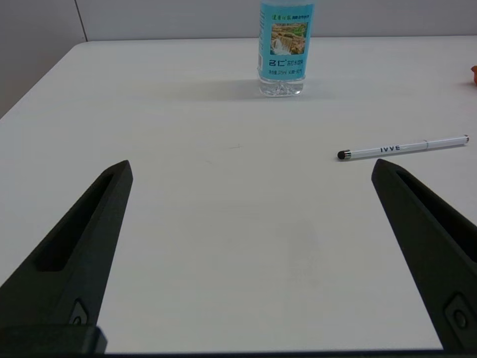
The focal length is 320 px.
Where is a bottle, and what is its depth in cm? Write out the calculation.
Pixel: (285, 14)
Opposite edges: (259, 47), (308, 49)
Size in pixels = sqrt((308 - 259)^2 + (49 - 47)^2) = 49 px
Real size ≈ 5.6 cm
Depth = focal length * real size / size in pixels = 320 * 5.6 / 49 = 36.6 cm
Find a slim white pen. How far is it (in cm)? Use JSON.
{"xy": [458, 140], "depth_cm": 32.0}
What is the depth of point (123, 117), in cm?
37.2
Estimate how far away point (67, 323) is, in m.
0.068
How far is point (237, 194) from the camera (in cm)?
27.0
